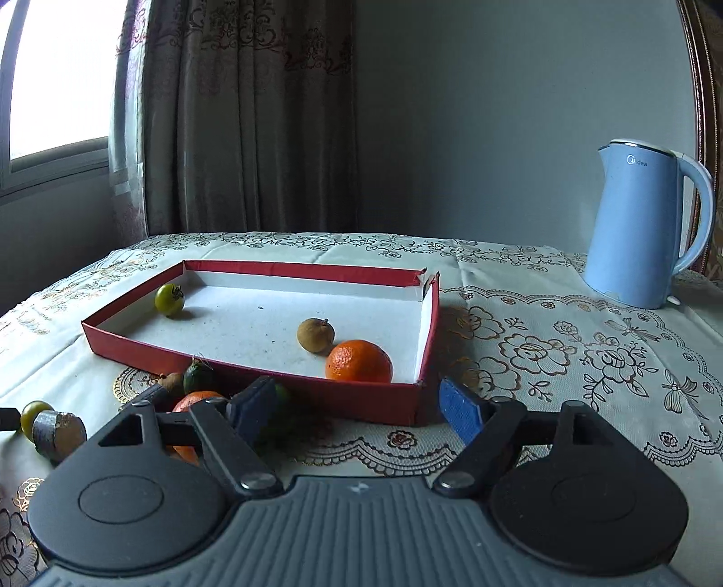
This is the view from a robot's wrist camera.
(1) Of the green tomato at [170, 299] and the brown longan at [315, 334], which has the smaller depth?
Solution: That would be the brown longan.
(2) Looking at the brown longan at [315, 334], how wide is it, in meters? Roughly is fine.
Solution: Maybe 0.03 meters.
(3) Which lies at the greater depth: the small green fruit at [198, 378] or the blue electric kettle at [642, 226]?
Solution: Probably the blue electric kettle.
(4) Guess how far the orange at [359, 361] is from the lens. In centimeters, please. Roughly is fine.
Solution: Depth: 20 centimeters.
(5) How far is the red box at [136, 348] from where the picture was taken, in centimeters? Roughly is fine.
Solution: Depth: 22 centimeters.
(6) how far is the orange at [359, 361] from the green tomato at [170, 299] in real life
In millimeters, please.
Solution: I'd say 231 millimeters.
